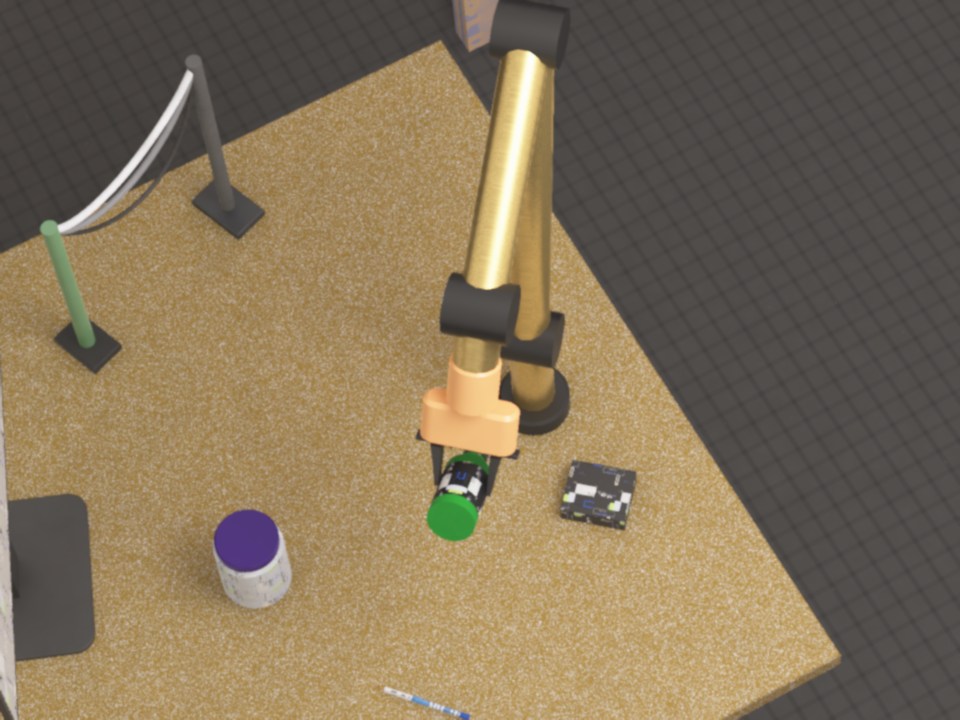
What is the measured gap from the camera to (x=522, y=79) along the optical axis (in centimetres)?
368.8

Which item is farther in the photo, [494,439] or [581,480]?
[581,480]

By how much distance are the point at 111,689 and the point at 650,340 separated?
4.757 feet

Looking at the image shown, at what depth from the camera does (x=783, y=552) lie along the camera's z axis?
514.7 cm

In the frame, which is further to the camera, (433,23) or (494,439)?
(433,23)

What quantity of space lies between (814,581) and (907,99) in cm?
87.9

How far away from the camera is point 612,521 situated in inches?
165.35

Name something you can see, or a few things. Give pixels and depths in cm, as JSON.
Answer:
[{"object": "bottle", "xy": [459, 496], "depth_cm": 381.9}, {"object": "box", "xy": [598, 494], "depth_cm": 421.1}]

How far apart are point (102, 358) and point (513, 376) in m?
0.552

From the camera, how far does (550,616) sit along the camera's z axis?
164.09 inches

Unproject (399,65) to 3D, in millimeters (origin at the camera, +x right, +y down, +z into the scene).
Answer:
(-109, -399, 4557)

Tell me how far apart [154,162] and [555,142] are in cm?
66.1

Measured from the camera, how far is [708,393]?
17.327 feet

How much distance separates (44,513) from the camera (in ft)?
13.979

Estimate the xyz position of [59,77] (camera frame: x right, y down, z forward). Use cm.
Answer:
(-70.3, -47.3, 562.3)

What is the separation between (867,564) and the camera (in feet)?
16.832

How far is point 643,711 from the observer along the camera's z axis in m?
4.103

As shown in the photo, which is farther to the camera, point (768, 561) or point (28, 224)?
point (28, 224)
